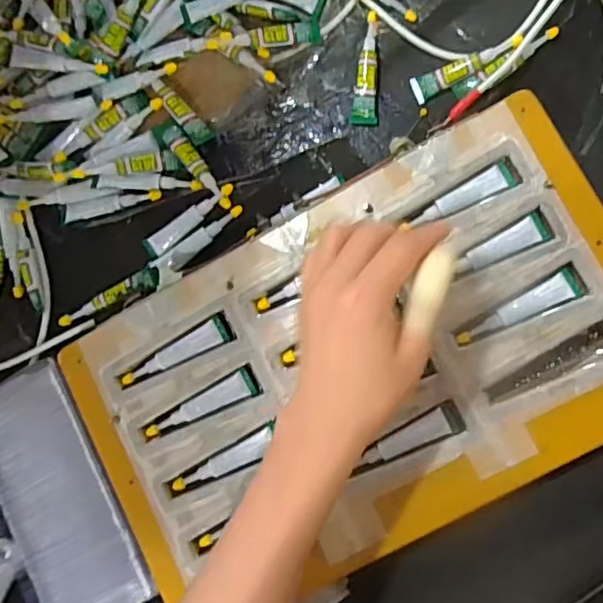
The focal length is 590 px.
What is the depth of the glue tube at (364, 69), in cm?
44.7
